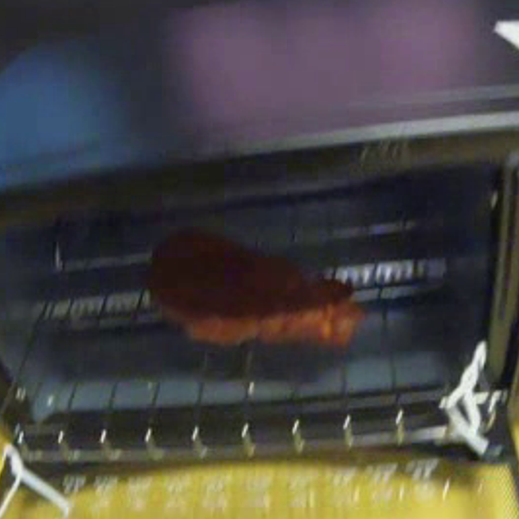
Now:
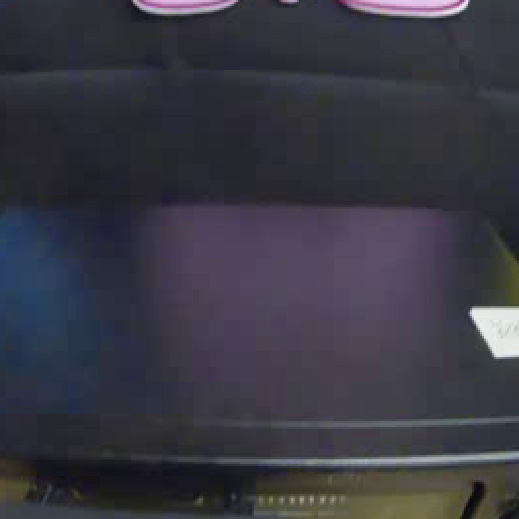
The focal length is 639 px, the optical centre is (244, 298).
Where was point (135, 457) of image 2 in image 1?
[159, 157]
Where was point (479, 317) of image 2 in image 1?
[504, 28]
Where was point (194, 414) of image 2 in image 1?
[219, 120]
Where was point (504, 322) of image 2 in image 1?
out of view
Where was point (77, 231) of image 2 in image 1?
[99, 41]
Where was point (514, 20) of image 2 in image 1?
out of view
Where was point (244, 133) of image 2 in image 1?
out of view
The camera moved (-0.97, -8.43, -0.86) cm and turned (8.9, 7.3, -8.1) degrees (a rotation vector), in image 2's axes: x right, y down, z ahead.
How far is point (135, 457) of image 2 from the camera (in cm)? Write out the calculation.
Match in image 1: (159, 157)
Lens distortion: too large to triangulate
Depth ~ 20.0 cm
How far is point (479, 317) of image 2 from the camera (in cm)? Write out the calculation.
Match in image 1: (504, 28)
Lens distortion: too large to triangulate
Depth ~ 26.8 cm
